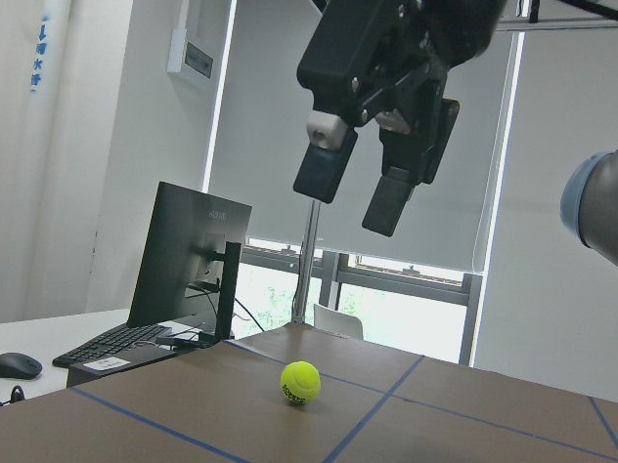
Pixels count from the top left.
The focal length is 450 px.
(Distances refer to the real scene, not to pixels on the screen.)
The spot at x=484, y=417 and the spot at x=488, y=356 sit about 1.45 meters from each other.
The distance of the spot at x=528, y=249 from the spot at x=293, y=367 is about 1.73 meters.
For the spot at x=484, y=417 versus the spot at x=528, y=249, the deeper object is the spot at x=528, y=249.
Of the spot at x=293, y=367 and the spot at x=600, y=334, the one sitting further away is the spot at x=600, y=334.
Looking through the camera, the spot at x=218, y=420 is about 0.65 meters away.
